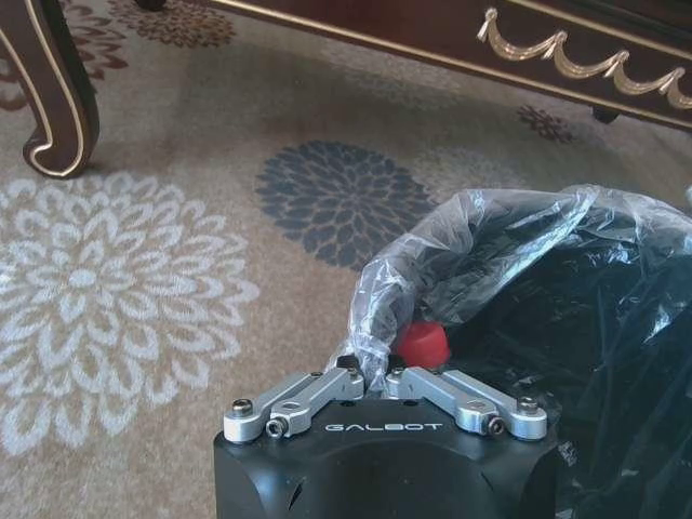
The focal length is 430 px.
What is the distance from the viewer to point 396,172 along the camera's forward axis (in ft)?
3.056

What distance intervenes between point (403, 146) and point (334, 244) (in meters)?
0.401

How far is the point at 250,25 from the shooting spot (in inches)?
47.50

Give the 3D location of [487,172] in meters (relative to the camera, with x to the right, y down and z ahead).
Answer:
(0.345, -0.228, 1.044)

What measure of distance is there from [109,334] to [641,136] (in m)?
1.794

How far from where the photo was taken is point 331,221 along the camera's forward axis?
0.770m

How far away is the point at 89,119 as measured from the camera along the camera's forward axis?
23.92 inches

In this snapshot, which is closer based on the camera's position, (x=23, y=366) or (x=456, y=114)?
(x=23, y=366)

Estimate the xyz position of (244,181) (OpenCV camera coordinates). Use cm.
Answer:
(-18.5, -15.3, 77.4)

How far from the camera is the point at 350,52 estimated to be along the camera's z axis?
4.198 ft

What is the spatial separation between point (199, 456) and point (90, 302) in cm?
24.7

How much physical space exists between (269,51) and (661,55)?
88.5cm

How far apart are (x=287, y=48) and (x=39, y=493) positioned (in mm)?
1135

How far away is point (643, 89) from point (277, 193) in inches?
24.08

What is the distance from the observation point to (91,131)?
62.2cm

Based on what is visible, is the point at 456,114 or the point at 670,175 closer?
the point at 456,114

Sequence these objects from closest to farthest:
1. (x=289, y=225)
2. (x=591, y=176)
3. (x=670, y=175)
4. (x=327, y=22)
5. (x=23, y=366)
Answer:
(x=23, y=366) → (x=327, y=22) → (x=289, y=225) → (x=591, y=176) → (x=670, y=175)

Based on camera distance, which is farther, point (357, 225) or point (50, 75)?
point (357, 225)

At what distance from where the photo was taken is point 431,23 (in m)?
0.539

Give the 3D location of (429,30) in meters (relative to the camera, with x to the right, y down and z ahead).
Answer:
(0.107, -0.303, 0.546)

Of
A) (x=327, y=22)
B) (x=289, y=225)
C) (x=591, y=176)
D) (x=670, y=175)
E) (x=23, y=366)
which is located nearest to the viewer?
(x=23, y=366)

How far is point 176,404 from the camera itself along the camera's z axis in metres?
0.493

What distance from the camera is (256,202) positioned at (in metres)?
0.746
